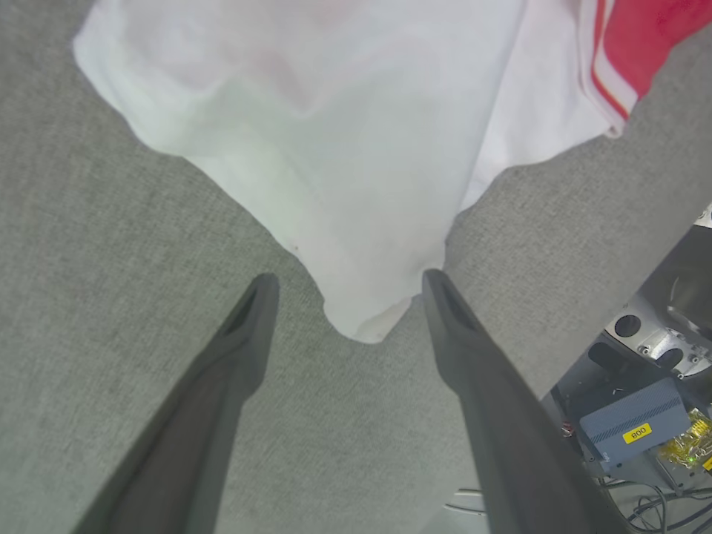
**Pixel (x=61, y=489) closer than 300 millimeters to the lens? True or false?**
True

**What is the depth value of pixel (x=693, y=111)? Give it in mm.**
118

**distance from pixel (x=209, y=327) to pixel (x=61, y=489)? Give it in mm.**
112

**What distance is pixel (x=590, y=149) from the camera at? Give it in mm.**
121

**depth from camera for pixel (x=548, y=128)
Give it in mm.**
111

